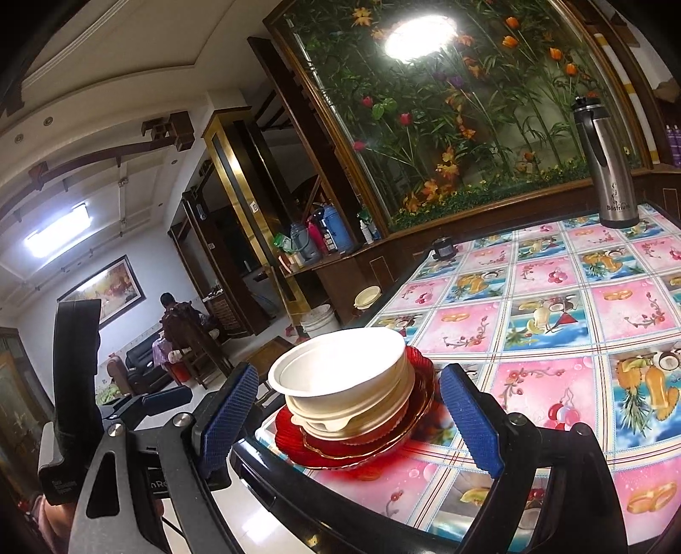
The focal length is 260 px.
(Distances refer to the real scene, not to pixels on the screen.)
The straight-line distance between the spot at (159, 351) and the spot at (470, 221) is 3.58 meters.
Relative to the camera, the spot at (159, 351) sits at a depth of 2.68 meters.
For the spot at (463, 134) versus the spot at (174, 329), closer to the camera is the spot at (463, 134).
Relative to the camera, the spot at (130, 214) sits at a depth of 3.14 meters.
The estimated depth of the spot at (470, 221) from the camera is 1.30 meters.
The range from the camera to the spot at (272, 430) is 0.34 meters.
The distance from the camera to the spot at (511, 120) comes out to 0.95 meters.
